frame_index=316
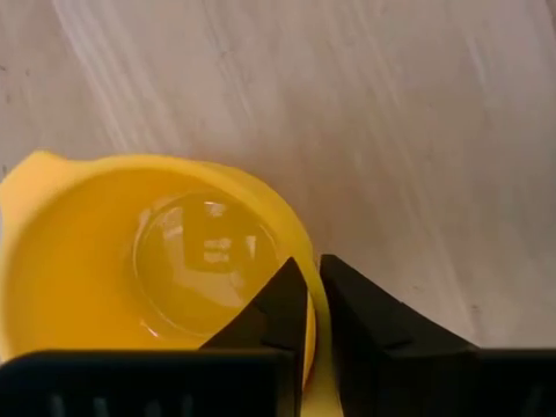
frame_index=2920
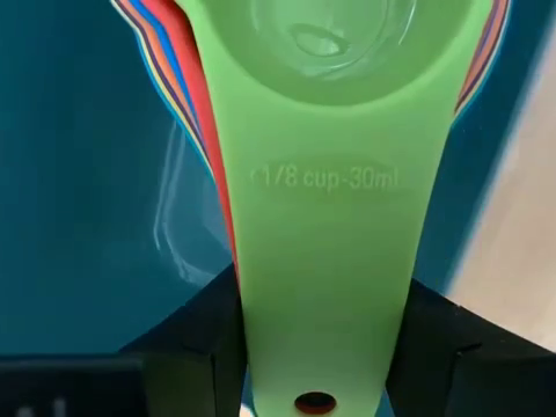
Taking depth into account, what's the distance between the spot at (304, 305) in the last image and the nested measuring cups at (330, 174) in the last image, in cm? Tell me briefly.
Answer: Looks like 2.8 centimeters.
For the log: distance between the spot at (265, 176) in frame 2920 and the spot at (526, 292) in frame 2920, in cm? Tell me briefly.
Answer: That's roughly 22.0 centimeters.
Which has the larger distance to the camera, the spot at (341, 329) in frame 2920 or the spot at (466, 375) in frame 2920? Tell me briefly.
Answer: The spot at (341, 329) in frame 2920 is further.
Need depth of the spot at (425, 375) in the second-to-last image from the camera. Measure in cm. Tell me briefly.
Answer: Somewhere near 4.7 centimeters.
